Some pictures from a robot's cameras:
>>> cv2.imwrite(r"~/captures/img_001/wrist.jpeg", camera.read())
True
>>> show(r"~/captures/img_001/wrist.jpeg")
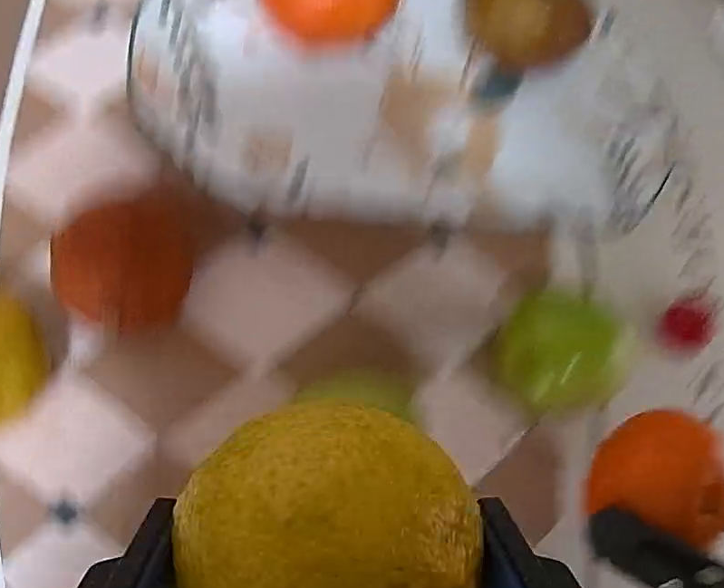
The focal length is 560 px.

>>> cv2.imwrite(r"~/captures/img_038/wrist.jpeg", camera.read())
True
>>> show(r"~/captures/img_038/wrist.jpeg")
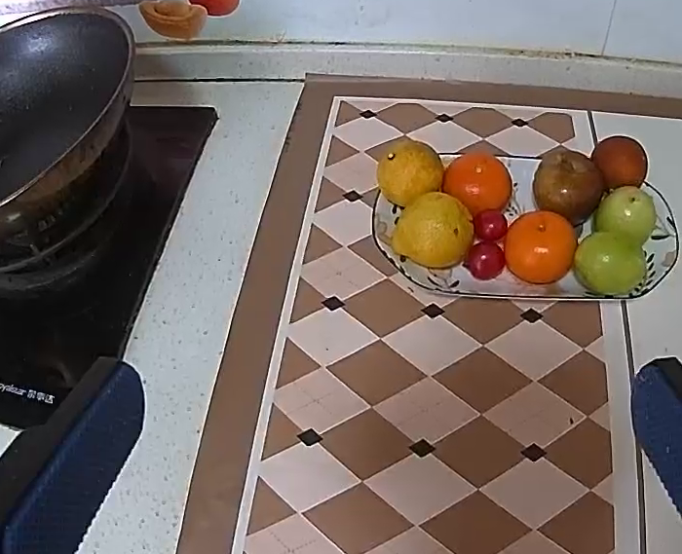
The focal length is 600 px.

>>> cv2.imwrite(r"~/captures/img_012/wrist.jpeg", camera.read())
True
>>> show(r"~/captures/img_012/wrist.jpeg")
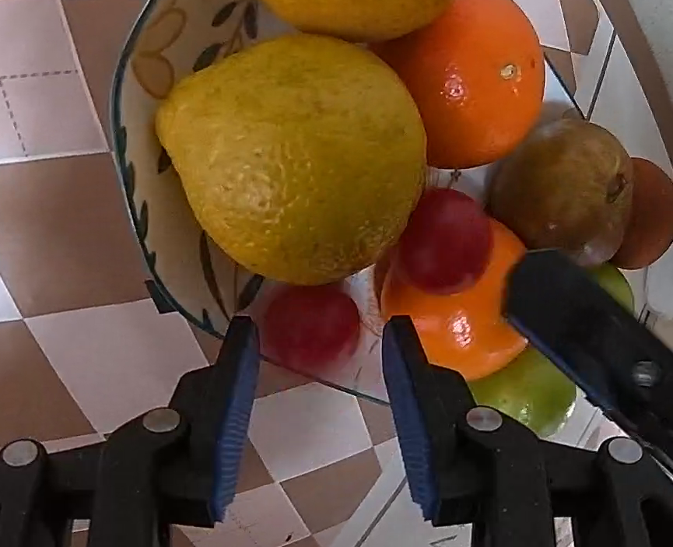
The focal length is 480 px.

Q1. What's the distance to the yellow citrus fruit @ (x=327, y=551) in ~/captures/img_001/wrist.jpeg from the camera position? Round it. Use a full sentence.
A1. The camera sees the yellow citrus fruit @ (x=327, y=551) in ~/captures/img_001/wrist.jpeg at a depth of 0.08 meters.

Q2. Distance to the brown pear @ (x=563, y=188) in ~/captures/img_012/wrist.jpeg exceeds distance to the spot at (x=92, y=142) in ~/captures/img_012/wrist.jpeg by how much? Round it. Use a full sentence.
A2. Along the optical axis, the brown pear @ (x=563, y=188) in ~/captures/img_012/wrist.jpeg is offset behind the spot at (x=92, y=142) in ~/captures/img_012/wrist.jpeg by 0.05 meters.

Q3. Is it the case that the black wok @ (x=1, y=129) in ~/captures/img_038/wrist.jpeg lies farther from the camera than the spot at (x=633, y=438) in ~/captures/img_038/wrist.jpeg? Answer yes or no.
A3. Yes

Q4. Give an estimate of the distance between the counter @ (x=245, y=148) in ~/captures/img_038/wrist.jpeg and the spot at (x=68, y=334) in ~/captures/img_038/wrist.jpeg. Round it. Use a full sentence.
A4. The straight-line distance between the counter @ (x=245, y=148) in ~/captures/img_038/wrist.jpeg and the spot at (x=68, y=334) in ~/captures/img_038/wrist.jpeg is 0.27 meters.

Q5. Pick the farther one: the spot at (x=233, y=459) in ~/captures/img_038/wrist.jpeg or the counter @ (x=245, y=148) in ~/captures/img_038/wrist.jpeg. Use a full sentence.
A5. As for the spot at (x=233, y=459) in ~/captures/img_038/wrist.jpeg and the counter @ (x=245, y=148) in ~/captures/img_038/wrist.jpeg, the farther away is the counter @ (x=245, y=148) in ~/captures/img_038/wrist.jpeg.

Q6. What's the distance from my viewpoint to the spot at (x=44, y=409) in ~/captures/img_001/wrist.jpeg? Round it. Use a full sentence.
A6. Looking through the camera, the spot at (x=44, y=409) in ~/captures/img_001/wrist.jpeg is about 0.19 meters away.

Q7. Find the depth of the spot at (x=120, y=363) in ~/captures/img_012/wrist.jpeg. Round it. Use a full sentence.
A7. The camera depth at the spot at (x=120, y=363) in ~/captures/img_012/wrist.jpeg is 0.15 meters.

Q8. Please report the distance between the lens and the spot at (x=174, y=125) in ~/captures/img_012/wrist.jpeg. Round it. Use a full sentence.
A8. The picture puts the spot at (x=174, y=125) in ~/captures/img_012/wrist.jpeg at a depth of 0.11 meters.

